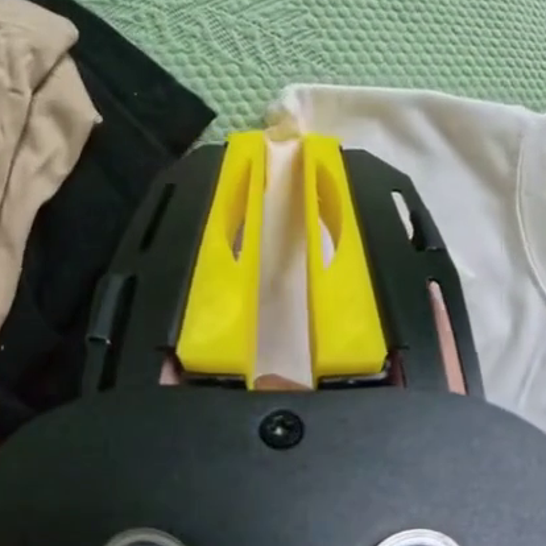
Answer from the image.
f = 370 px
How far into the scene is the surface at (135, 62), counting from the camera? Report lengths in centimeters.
Maybe 17.6cm.
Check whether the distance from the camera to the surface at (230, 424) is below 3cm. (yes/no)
no
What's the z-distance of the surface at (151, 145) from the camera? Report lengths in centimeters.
18.3cm, roughly.
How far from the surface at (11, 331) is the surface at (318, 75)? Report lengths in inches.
That's roughly 9.0in.
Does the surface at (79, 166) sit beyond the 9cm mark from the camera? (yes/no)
yes
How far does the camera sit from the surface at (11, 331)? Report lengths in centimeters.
18.1cm or so.
